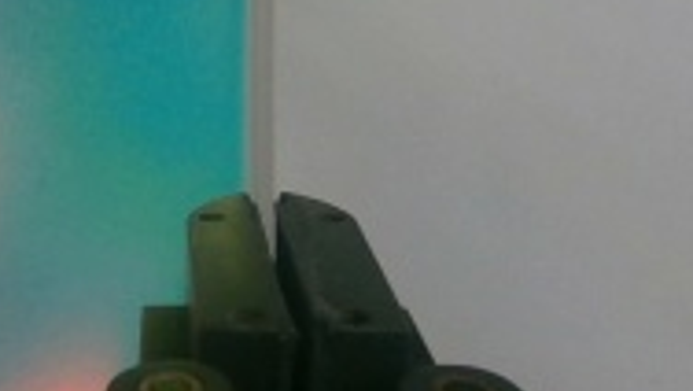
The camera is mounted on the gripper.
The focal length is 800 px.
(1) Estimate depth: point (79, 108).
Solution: 10.0 centimetres.
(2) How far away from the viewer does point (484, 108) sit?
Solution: 28.7 centimetres.
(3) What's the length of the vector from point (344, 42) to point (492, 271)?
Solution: 9.9 centimetres.
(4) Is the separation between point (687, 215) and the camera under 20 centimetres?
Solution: No.
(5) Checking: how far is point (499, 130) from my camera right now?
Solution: 28.3 centimetres.
